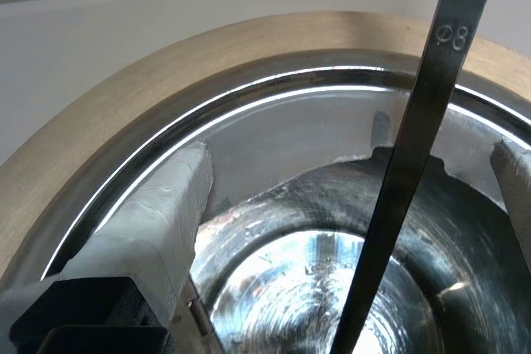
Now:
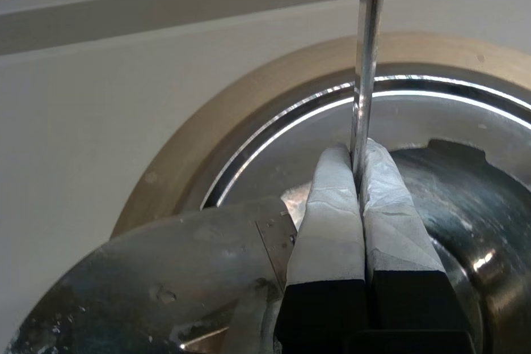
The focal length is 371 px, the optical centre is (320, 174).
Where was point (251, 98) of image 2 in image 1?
[135, 92]
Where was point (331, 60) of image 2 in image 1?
[245, 41]
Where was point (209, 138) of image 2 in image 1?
[71, 150]
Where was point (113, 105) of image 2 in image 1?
out of view
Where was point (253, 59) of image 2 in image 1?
[142, 40]
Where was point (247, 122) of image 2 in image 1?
[128, 125]
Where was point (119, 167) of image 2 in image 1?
out of view
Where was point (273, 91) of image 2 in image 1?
[167, 81]
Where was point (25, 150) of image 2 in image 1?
out of view
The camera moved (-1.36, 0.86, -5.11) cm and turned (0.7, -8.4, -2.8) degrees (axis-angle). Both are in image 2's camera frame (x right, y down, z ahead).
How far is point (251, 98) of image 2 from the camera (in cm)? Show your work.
Same point in image 1: (135, 92)
Lens distortion: small
Without the rotation = (135, 92) rotated by (-0.7, 8.4, 2.8) degrees = (203, 94)
Disparity in x = 203 - 251 = -48 px
Pixels from centre = 203 - 320 = -117 px
Depth = (focal length * move right - pixels from centre * move ahead) / disparity = (371 * (-1.36) - (-117) * (-5.11)) / (-48) = (-504.56 - 597.87) / (-48) = -1102.43 / (-48) = 23.0 cm
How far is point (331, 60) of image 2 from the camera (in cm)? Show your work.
Same point in image 1: (245, 41)
Lens distortion: small
Without the rotation = (245, 41) rotated by (-0.7, 8.4, 2.8) degrees = (307, 46)
Disparity in x = 307 - 331 = -24 px
Pixels from centre = 307 - 320 = -13 px
Depth = (focal length * move right - pixels from centre * move ahead) / disparity = (371 * (-1.36) - (-13) * (-5.11)) / (-24) = (-504.56 - 66.43) / (-24) = -570.99 / (-24) = 23.8 cm
